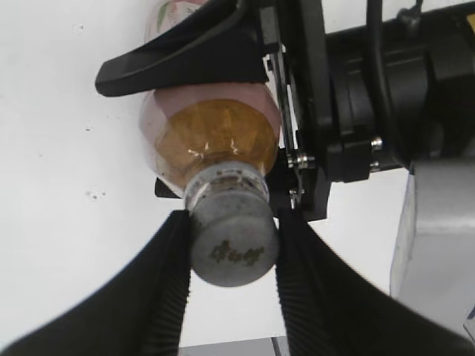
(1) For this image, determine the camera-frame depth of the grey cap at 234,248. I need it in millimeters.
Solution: Approximately 106 mm
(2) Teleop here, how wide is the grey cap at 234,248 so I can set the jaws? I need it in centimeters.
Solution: Approximately 2.4 cm
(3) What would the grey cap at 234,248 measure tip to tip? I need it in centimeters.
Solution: Approximately 3.9 cm
